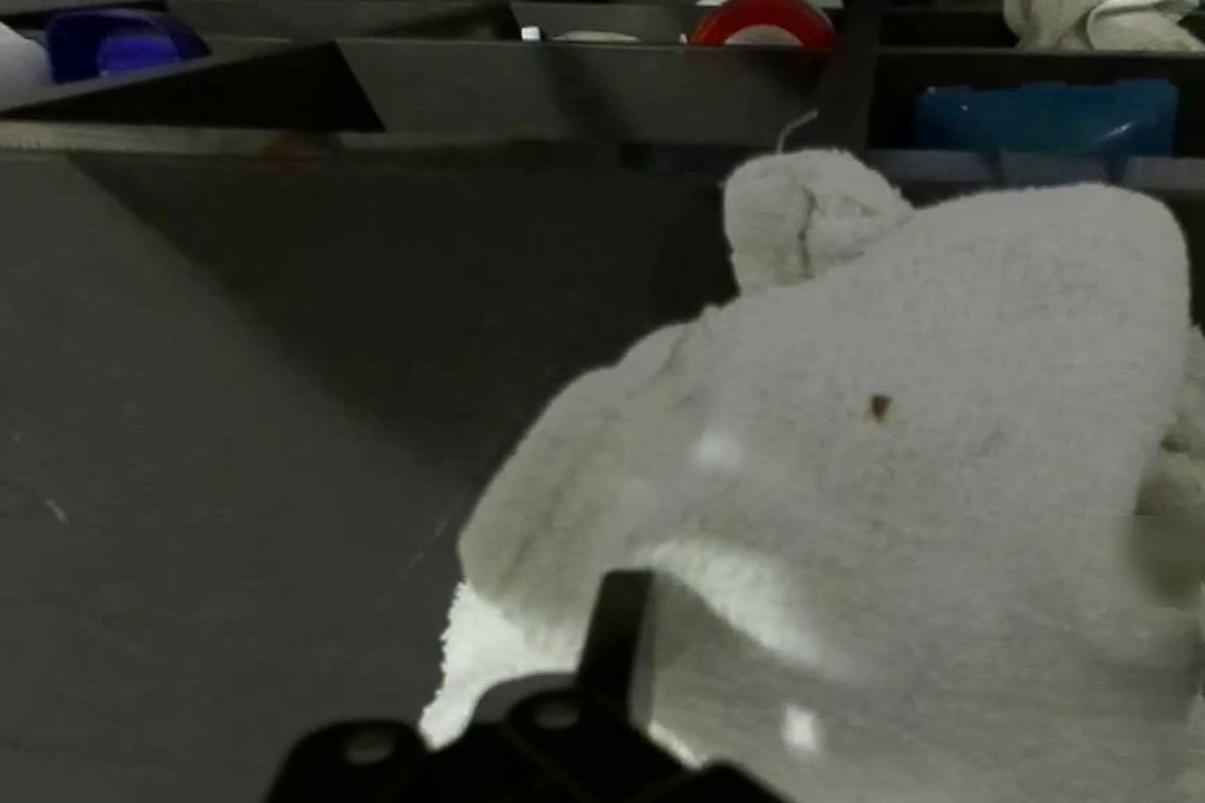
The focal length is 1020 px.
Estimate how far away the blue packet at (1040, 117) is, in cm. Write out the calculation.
Real span ≈ 11.3 cm
Endpoints: (913, 117), (1176, 117)
Span in pixels = 1176 − 913 = 263 px
Depth = focal length × real span ÷ span in pixels = 1020 × 11.3 ÷ 263 = 43.8 cm
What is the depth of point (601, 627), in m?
0.136
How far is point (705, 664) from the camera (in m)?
0.157
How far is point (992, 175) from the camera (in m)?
0.204
